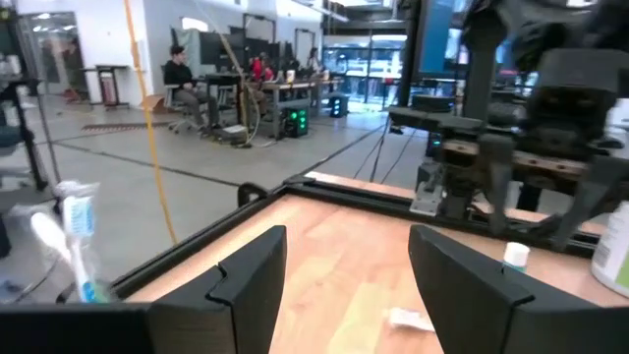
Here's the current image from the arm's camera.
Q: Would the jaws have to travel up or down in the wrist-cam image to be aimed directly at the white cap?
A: Camera frame says down.
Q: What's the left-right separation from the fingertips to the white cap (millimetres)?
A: Just about 226 millimeters to the right.
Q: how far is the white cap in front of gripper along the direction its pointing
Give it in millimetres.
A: 228 millimeters or so.
